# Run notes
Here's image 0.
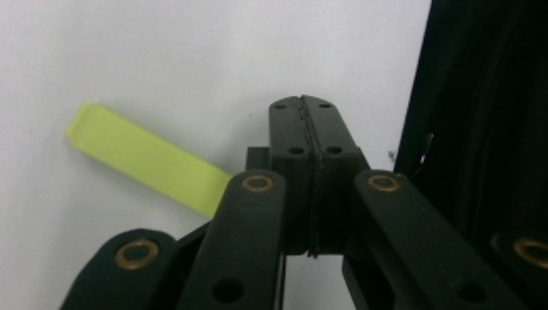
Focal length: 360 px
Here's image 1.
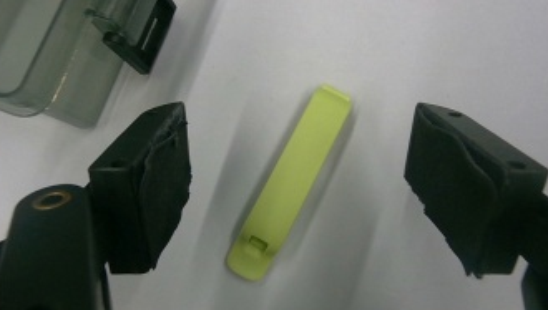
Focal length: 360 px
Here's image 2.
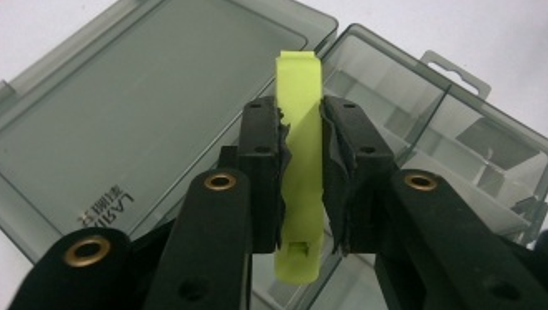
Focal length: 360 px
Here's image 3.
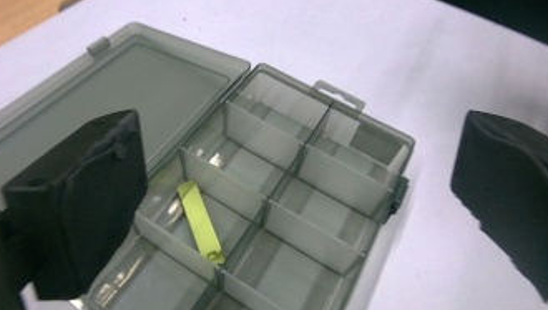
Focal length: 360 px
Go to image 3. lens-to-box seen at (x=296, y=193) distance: 26.3 centimeters
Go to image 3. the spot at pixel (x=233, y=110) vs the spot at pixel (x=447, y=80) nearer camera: The spot at pixel (x=233, y=110)
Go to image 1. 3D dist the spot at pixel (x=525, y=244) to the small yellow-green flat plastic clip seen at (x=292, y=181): 6.3 centimeters
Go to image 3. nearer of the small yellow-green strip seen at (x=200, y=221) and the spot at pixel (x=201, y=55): The small yellow-green strip seen at (x=200, y=221)
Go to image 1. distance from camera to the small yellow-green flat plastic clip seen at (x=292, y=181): 11.5 centimeters
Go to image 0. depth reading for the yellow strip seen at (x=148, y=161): 9.8 centimeters
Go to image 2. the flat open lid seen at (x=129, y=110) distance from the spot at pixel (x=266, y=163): 16.1 centimeters
